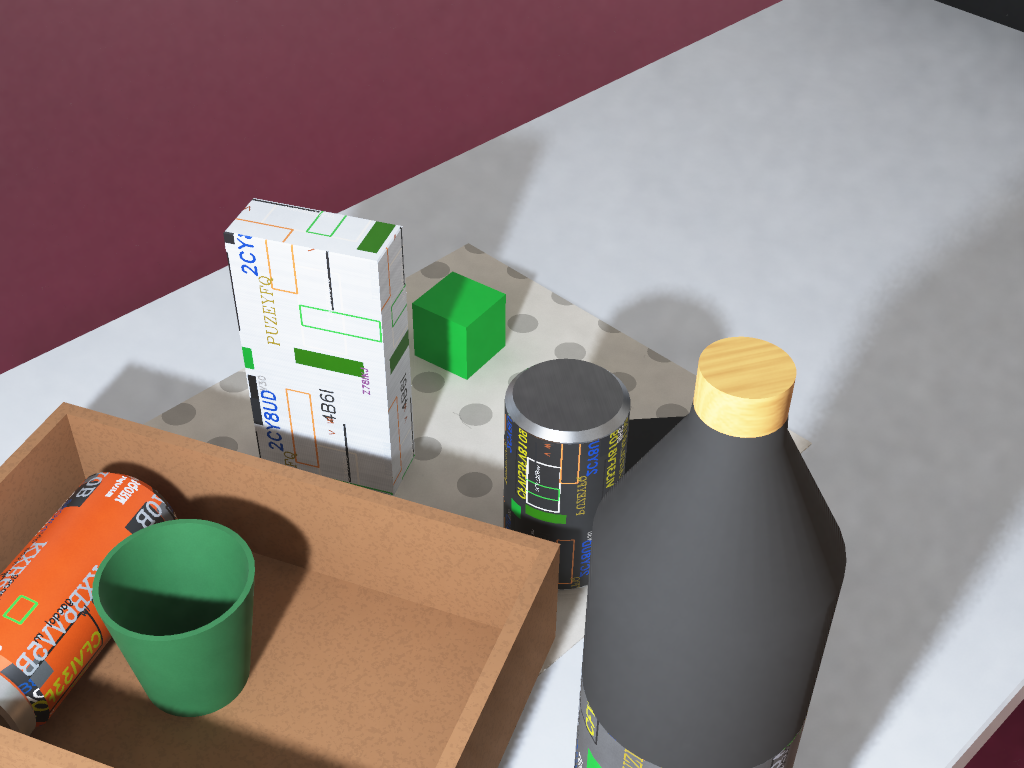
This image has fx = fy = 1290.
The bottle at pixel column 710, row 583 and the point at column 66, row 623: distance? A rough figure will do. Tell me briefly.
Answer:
Roughly 37 cm.
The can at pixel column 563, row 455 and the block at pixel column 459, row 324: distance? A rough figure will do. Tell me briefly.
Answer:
Roughly 21 cm.
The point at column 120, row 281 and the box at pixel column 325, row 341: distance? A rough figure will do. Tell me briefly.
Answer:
Roughly 174 cm.
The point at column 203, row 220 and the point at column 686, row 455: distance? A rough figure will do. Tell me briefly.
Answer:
Roughly 221 cm.
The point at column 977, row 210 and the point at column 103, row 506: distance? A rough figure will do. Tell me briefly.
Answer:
Roughly 72 cm.
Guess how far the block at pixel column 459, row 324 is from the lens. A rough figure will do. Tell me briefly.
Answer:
That's 84 cm.
